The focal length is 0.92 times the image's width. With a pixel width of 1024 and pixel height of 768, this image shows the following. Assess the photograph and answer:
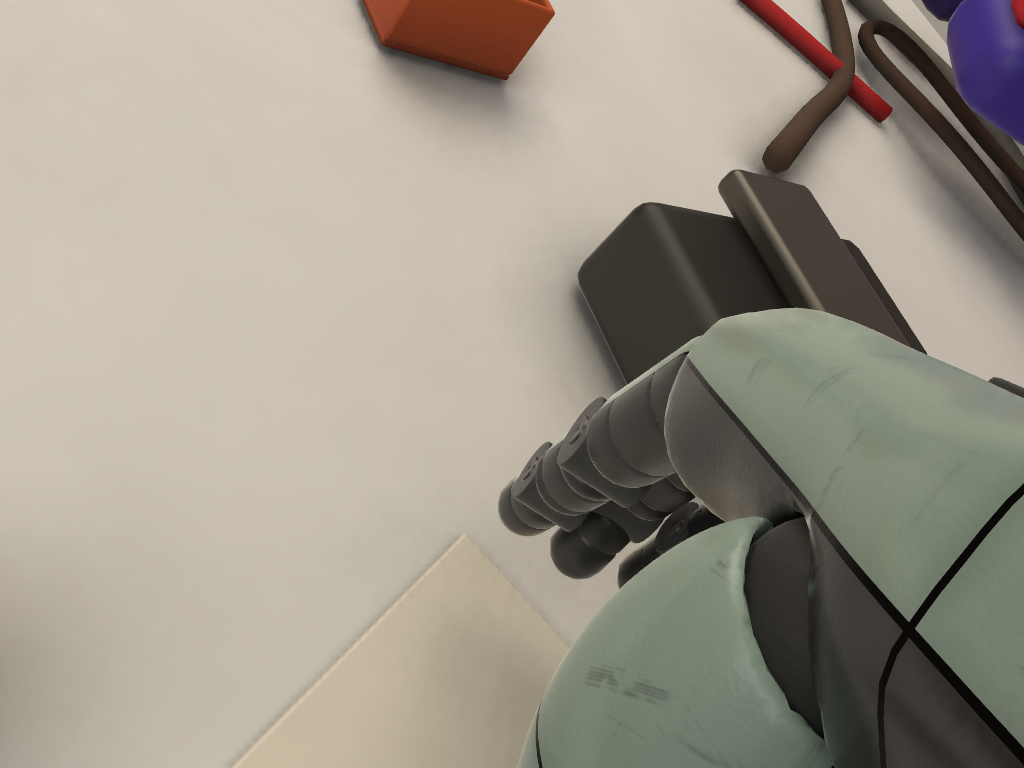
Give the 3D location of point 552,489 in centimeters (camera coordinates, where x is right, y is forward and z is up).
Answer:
(0.8, 19.1, -2.1)

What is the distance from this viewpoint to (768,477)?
0.098 metres

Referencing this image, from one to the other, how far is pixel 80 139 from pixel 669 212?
182 mm

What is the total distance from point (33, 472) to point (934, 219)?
1.986 feet

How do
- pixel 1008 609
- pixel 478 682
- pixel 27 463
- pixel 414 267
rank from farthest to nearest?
1. pixel 414 267
2. pixel 478 682
3. pixel 27 463
4. pixel 1008 609

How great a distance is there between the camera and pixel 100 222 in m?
0.242

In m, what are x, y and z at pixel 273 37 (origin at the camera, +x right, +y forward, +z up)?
(-0.083, 0.330, 0.121)

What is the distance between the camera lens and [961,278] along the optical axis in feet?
1.984

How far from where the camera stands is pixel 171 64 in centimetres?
29.2

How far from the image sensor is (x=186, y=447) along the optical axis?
0.720 feet

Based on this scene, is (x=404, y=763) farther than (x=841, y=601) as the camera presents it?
Yes

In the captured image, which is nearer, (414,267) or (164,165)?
(164,165)

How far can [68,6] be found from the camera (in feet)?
0.919

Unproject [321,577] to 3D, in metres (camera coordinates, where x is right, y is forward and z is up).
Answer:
(-0.044, 0.220, -0.045)

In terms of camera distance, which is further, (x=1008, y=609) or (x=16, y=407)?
(x=16, y=407)

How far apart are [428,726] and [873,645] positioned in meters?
0.160

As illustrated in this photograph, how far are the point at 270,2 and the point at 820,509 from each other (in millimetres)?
317

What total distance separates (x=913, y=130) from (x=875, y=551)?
2.484 ft

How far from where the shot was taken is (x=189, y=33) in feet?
1.000

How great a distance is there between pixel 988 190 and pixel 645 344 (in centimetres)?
49.5

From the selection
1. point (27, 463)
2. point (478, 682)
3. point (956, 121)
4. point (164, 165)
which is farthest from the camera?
point (956, 121)

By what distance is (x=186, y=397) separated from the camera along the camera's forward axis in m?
0.227

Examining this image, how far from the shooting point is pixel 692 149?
479 mm
